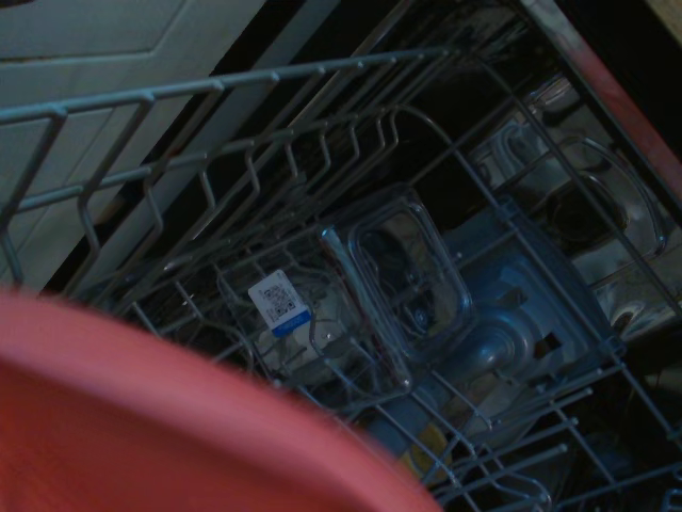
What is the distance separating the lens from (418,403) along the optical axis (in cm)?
45.1

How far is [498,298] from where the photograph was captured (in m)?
0.483

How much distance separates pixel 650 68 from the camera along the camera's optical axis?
0.289 meters

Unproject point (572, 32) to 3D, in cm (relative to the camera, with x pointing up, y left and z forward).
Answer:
(10.6, -10.4, 30.1)

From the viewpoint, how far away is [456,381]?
48.0 cm

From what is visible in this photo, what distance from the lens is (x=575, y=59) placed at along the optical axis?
307mm

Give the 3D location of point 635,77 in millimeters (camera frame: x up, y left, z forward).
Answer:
(83, -130, 294)

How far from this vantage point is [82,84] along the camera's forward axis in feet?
0.989

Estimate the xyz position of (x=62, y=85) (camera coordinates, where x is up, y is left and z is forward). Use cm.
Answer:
(7.8, 12.9, 29.0)

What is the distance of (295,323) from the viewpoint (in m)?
0.327

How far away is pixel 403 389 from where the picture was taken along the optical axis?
0.322 m

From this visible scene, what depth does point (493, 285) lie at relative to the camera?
48.5 centimetres
